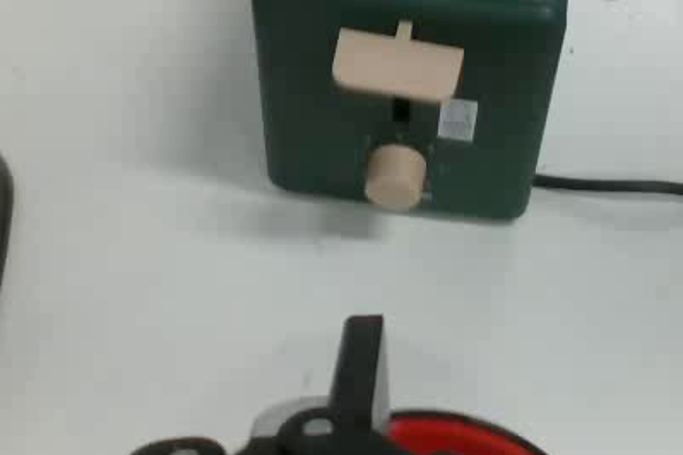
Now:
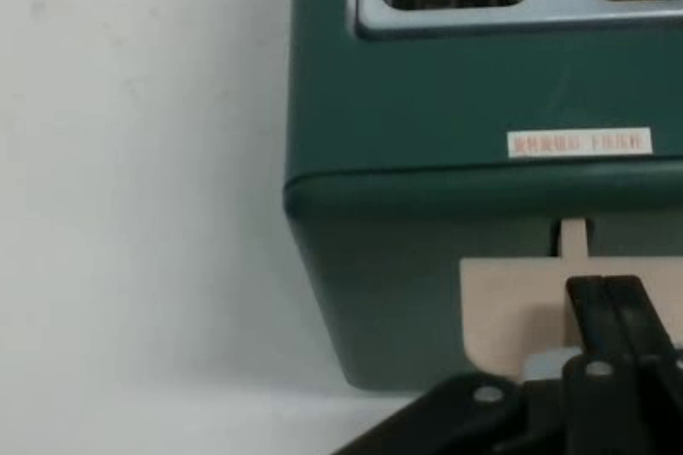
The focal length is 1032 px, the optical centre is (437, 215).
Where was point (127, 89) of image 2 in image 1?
out of view
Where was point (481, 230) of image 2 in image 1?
[355, 18]
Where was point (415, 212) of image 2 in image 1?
out of view
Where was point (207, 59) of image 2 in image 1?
out of view
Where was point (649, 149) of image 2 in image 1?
out of view
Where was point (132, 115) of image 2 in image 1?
[158, 4]
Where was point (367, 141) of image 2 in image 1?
out of view
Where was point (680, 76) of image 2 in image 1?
out of view
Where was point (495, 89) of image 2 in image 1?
out of view
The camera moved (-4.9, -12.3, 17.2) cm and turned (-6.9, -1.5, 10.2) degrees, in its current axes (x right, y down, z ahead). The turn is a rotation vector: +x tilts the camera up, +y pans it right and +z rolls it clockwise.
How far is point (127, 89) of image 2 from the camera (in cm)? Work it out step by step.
In image 1: out of view, so can't triangulate
Estimated depth ≈ 41.4 cm
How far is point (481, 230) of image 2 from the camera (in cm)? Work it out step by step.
In image 1: (355, 18)
Lens distortion: small
Without the rotation = (355, 18) rotated by (6.9, 1.5, -10.2) degrees = (334, -97)
Shift in y = -97 - 230 = -327 px
Pixels from centre = -97 - 215 = -312 px
Depth = (focal length · move down - pixels from centre · move ahead) / shift = (1032 · (-12.3) - (-312) · 17.2) / (-327) = (-12693.6 - (-5366.4)) / (-327) = -7327.2 / (-327) = 22.4 cm
